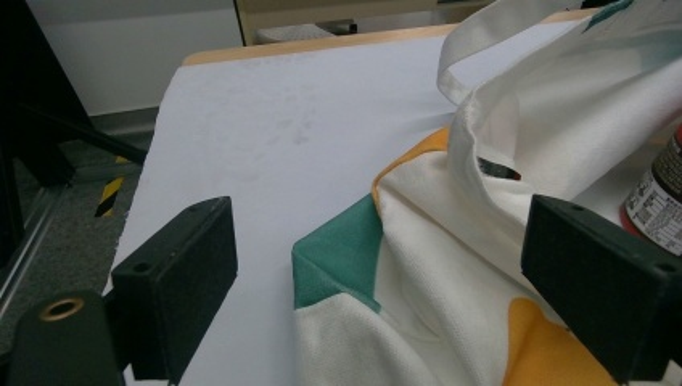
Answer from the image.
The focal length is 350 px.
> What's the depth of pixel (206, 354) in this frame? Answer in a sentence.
The z-distance from the camera to pixel (206, 354) is 16.0 cm.
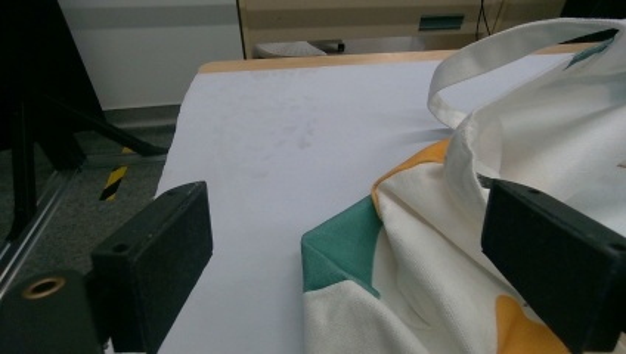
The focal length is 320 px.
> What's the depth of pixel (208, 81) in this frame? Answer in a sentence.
The z-distance from the camera to pixel (208, 81) is 39.3 cm.
